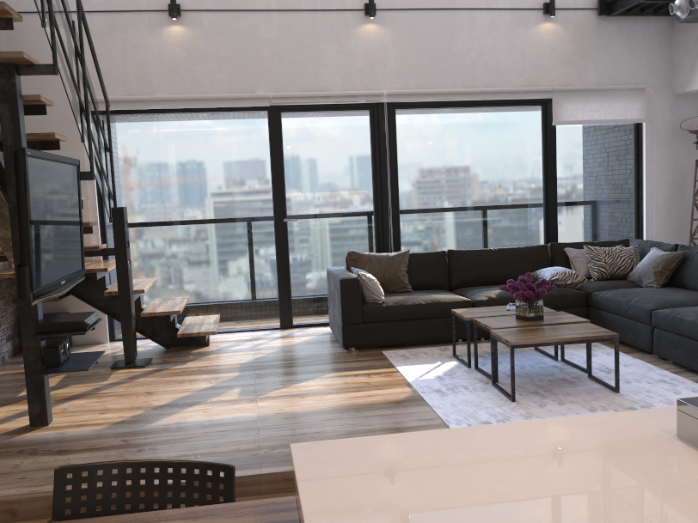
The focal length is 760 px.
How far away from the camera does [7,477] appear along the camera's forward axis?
11.6ft

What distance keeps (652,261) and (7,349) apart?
5315mm

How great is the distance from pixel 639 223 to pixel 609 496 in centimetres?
677

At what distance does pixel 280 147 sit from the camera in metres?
7.00

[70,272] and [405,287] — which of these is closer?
[70,272]

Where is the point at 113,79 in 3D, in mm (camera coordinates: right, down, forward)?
(-2029, -1573, 6697)

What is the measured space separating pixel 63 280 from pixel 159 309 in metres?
1.86

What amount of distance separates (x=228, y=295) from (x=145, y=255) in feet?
2.67

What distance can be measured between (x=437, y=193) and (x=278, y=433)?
150 inches

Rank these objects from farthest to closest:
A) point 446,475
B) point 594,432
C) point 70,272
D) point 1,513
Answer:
point 70,272 → point 1,513 → point 594,432 → point 446,475

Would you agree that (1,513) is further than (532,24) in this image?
No

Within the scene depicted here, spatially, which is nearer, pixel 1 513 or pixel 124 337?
pixel 1 513

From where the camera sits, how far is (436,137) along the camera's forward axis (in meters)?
7.20

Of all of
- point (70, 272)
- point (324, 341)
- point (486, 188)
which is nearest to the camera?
point (70, 272)

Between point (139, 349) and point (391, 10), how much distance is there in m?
3.74

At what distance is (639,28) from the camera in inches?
287

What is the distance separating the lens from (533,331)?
454 centimetres

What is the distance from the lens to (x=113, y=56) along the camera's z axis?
668cm

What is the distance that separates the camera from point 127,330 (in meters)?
5.80

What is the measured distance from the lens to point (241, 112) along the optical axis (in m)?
6.93

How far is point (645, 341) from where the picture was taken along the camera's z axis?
5283mm

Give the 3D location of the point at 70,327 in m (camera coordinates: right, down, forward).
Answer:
(-1.52, 0.36, 4.20)

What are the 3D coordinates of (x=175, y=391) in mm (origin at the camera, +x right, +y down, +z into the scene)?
(-1127, 846, 4993)
